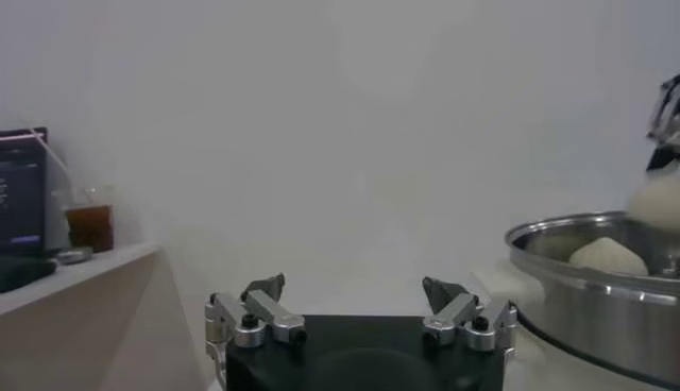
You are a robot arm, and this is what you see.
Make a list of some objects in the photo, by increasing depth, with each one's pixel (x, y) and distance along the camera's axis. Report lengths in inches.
1. stainless steel pot: [626, 322], 9.6 in
2. small metal tin: [67, 256], 23.2 in
3. cup of brown drink: [87, 210], 25.4 in
4. black laptop: [22, 159], 26.9 in

